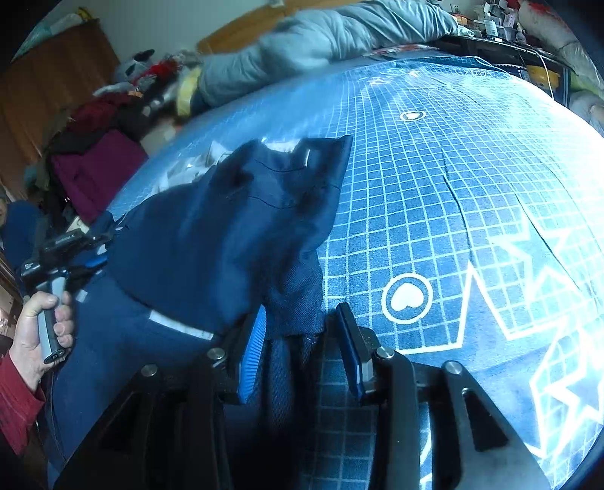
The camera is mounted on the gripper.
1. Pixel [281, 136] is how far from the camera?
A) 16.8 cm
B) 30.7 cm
B
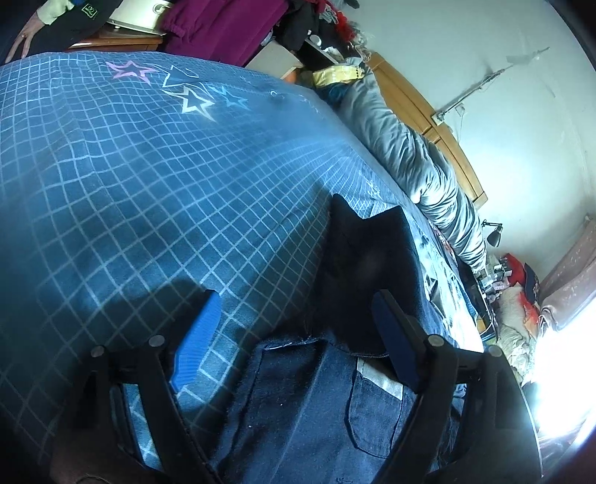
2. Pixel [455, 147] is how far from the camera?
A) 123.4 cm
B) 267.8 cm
A
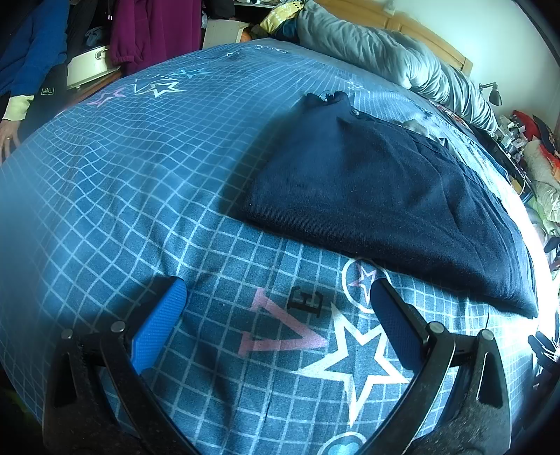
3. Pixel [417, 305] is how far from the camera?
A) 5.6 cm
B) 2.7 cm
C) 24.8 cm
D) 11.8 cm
D
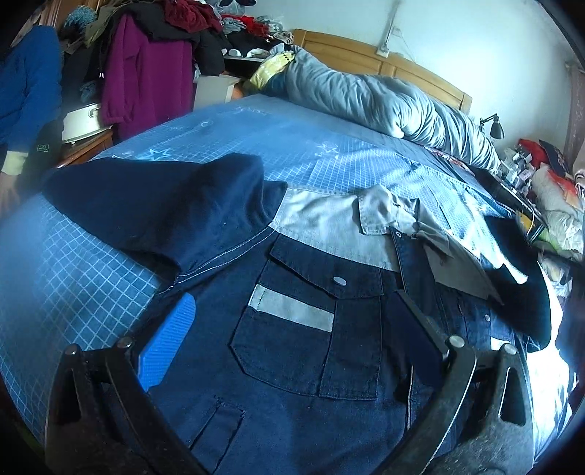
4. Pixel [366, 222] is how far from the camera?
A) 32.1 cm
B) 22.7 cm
A
